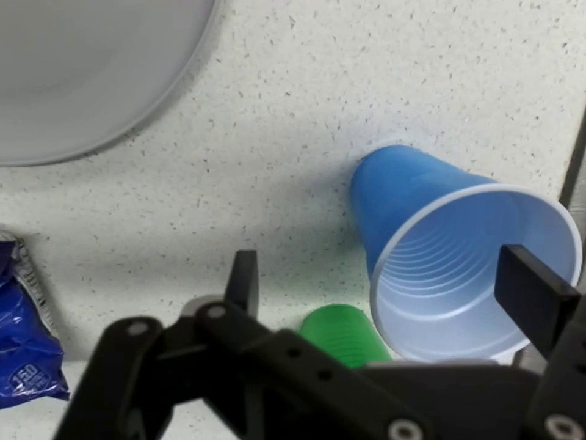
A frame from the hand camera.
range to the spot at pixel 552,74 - 10.7 inches.
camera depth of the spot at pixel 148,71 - 9.7 inches.
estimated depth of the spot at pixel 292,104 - 10.5 inches.
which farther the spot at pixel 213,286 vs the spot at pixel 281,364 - The spot at pixel 213,286.
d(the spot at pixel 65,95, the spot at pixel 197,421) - 10.8 inches.
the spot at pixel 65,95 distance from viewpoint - 9.8 inches.
